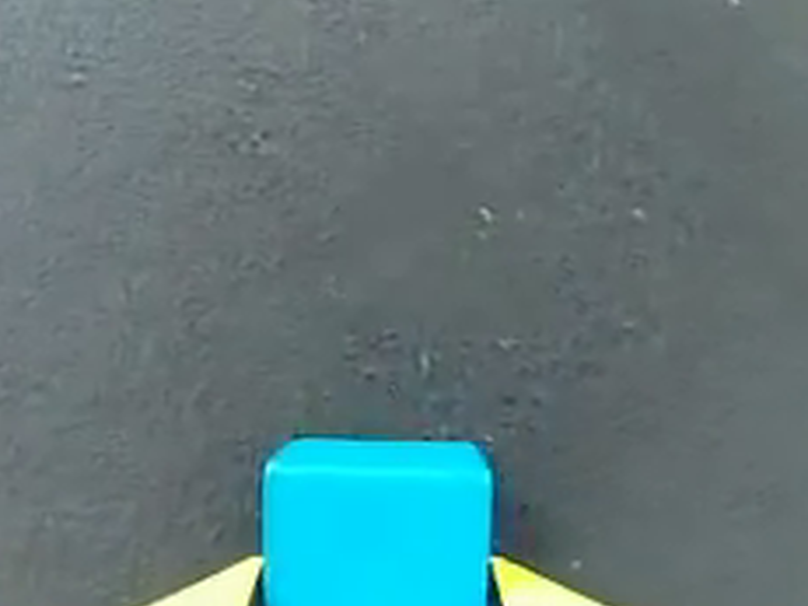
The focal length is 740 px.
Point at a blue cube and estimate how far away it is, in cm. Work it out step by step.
Location: (376, 527)
Endpoints: (264, 556), (491, 556)
Size in pixels = 491 − 264 = 227 px
Actual size ≈ 3.1 cm
Depth = focal length × actual size / size in pixels = 740 × 3.1 / 227 = 10.1 cm
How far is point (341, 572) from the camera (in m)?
0.095
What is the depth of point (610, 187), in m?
0.124
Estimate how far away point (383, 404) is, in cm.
12.3
